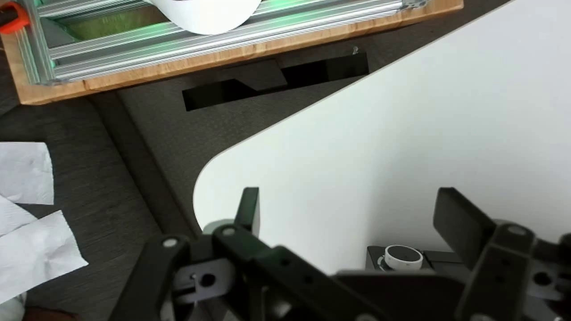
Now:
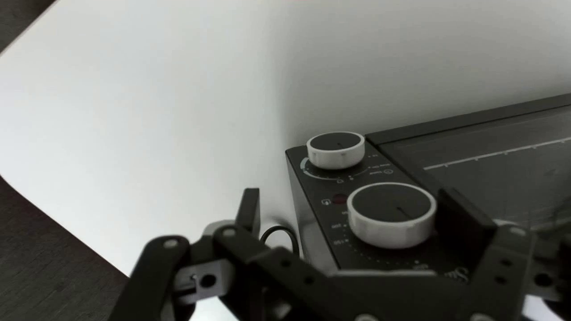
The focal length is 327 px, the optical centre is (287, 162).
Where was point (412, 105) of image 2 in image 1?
hidden
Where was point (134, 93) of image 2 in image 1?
[284, 187]
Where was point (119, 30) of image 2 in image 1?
[288, 152]
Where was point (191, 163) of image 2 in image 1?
[303, 236]
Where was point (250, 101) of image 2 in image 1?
[351, 208]
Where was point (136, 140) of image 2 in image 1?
[275, 213]
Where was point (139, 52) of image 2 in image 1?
[295, 165]
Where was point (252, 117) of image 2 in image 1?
[350, 218]
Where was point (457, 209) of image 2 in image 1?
on the gripper
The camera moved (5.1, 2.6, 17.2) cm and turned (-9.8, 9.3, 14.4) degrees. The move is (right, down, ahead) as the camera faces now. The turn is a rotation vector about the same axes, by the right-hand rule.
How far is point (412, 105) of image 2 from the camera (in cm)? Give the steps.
In image 1: hidden, so can't triangulate
Depth ≈ 31.9 cm
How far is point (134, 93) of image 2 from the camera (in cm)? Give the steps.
In image 1: (284, 187)
Lens distortion: small
With the camera's turn undone = (284, 187) rotated by (9.8, -9.3, -14.4) degrees = (230, 138)
Disparity in x = 230 - 134 = 96 px
Pixels from centre = 230 - 287 = -57 px
Depth = (focal length · move right - pixels from centre · move ahead) / disparity = (327 · 5.1 - (-57) · 17.2) / 96 = (1667.7 - (-980.4)) / 96 = 2648.1 / 96 = 27.6 cm
